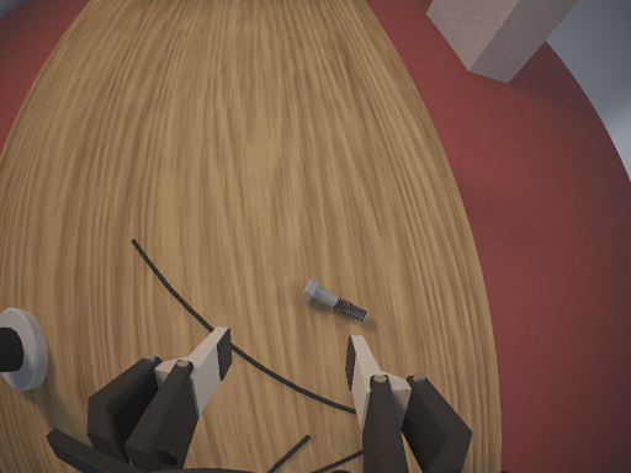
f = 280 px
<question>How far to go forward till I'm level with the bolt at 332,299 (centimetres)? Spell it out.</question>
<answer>ten centimetres</answer>
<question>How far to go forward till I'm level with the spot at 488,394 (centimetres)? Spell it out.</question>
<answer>nine centimetres</answer>
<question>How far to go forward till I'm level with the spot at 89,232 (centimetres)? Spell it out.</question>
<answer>ten centimetres</answer>
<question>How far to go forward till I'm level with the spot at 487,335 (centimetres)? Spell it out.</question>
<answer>twelve centimetres</answer>
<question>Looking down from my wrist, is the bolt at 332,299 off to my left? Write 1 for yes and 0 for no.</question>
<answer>0</answer>
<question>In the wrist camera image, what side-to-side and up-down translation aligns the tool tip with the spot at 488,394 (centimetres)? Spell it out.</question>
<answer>right twenty-one centimetres; down thirteen centimetres</answer>
